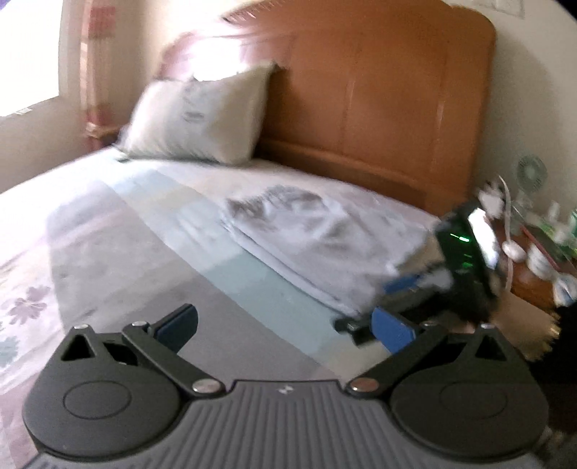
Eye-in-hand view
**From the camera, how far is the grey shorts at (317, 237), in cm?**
44.1 cm

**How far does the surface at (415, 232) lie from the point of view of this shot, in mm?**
450 mm

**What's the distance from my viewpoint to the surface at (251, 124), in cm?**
79.7 cm

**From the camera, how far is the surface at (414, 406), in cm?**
4.8 cm

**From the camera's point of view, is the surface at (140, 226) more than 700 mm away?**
no

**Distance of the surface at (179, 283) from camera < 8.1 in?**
no

